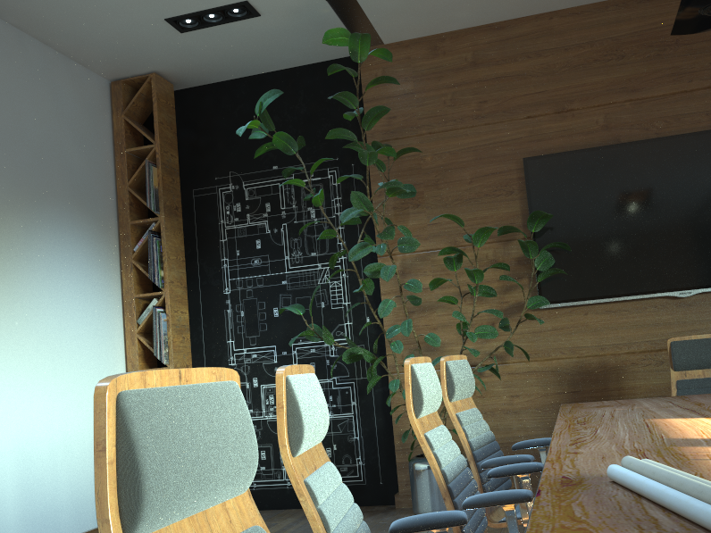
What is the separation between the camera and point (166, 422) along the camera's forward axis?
3.46 ft

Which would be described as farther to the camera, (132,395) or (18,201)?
(18,201)

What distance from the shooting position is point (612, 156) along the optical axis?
5.89 m

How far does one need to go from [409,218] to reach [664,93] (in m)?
2.10

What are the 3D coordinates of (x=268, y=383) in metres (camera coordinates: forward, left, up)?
(6.61, 0.73, -0.98)

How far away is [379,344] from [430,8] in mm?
2616

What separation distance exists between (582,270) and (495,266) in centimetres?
76

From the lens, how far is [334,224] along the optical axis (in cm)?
660

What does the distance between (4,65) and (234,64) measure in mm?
1868

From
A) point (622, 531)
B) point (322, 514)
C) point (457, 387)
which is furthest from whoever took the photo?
point (457, 387)

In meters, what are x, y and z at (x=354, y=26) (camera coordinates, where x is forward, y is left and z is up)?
(6.15, 0.01, 1.85)

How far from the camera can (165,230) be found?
21.2 ft

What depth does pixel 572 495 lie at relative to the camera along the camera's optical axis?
165 cm

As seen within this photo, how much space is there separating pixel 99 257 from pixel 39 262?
2.46 ft

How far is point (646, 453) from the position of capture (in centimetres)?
217

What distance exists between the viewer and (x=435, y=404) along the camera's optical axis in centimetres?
288

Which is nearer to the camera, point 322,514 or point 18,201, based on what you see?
point 322,514

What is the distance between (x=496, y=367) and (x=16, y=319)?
3.40m

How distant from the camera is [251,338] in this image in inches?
264

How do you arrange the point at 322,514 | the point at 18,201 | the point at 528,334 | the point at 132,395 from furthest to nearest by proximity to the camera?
the point at 528,334 > the point at 18,201 > the point at 322,514 > the point at 132,395

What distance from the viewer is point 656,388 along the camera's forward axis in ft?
18.7

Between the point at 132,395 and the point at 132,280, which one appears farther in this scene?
the point at 132,280

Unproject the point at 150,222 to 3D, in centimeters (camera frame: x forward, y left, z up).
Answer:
(659, 171, 36)
